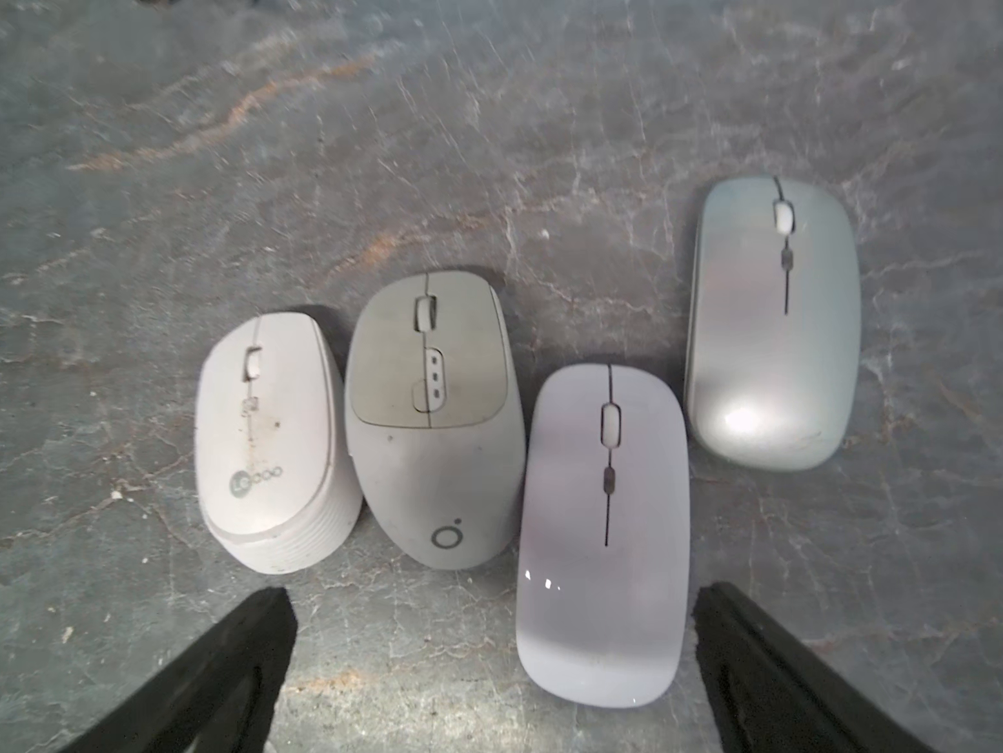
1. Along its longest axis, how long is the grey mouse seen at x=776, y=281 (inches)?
Approximately 4.2 inches.
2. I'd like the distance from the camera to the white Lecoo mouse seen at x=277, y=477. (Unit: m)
Around 0.158 metres.
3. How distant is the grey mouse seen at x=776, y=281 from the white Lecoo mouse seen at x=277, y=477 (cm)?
The distance is about 19.6 centimetres.
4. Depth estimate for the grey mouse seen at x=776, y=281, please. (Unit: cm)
16.1 centimetres from the camera.
